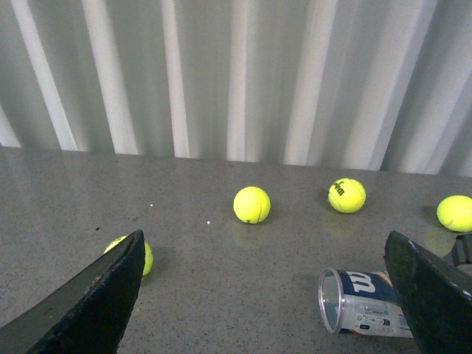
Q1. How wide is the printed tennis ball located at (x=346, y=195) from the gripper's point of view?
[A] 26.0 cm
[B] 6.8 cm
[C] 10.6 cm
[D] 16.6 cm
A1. B

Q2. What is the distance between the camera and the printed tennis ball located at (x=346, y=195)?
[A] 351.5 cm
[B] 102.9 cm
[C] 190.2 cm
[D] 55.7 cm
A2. D

